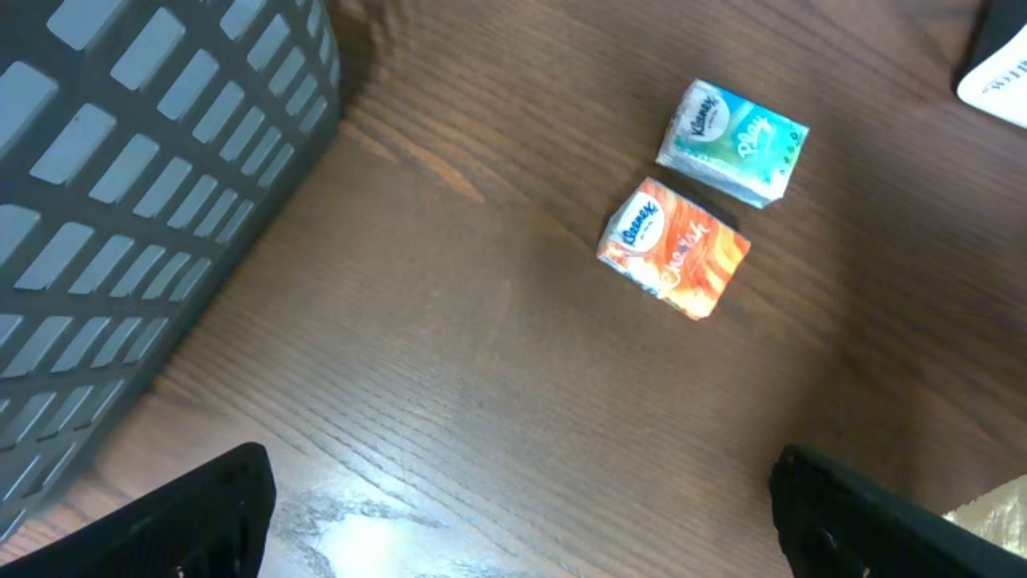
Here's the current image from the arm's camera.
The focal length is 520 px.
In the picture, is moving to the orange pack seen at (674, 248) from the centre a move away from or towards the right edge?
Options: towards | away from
towards

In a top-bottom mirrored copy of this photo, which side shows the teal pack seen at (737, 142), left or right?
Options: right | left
right

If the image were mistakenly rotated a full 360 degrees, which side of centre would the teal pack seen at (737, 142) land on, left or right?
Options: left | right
right

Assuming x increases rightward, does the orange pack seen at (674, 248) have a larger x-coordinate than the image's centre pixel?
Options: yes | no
yes

